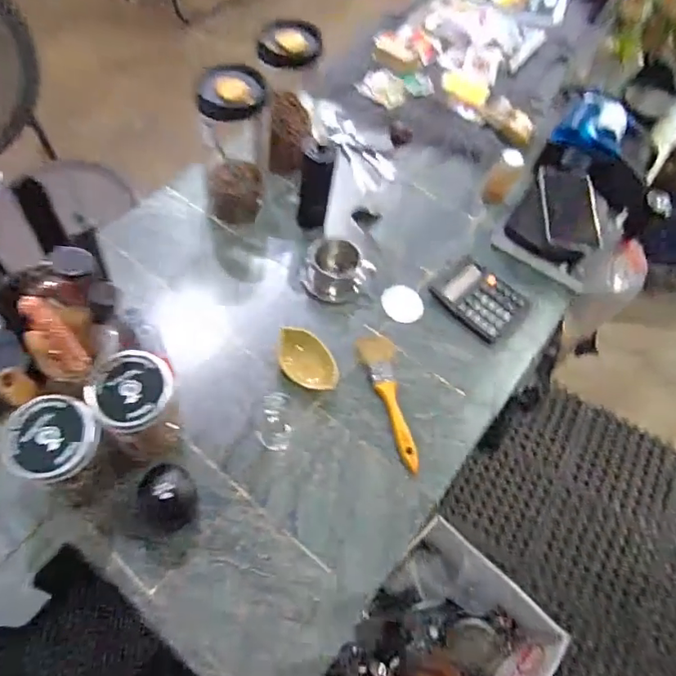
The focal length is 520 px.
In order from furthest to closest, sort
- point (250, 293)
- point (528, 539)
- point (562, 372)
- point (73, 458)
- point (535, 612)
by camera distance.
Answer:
point (562, 372) → point (528, 539) → point (535, 612) → point (250, 293) → point (73, 458)

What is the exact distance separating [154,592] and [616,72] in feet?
4.178

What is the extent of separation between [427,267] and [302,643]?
559mm

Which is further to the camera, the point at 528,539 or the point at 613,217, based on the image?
the point at 528,539

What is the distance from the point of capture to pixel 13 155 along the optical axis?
1.123m

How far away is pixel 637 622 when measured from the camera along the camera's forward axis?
1631mm

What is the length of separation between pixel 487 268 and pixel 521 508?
1.116 meters

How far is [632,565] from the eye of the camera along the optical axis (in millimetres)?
1730

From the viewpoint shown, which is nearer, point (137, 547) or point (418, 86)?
point (137, 547)

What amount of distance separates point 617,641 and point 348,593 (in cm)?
134.5

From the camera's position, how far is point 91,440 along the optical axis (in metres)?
0.513

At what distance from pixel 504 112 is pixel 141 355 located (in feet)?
2.806

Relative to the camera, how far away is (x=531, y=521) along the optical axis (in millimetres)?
1726

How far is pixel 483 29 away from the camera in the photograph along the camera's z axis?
123.9cm

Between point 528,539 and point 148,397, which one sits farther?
point 528,539

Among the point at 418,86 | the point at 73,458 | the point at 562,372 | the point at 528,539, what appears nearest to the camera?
the point at 73,458

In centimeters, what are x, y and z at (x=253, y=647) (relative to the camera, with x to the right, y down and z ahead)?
(-9.4, 33.0, 56.4)

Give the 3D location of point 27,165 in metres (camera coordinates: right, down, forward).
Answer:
(-0.754, -0.419, 1.150)

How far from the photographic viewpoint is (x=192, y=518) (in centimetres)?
60.4

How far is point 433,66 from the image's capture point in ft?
3.699

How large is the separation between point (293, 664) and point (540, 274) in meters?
0.648

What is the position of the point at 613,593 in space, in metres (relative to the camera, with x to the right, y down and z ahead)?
(0.772, 0.730, 1.664)

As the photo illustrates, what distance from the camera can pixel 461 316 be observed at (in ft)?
2.672
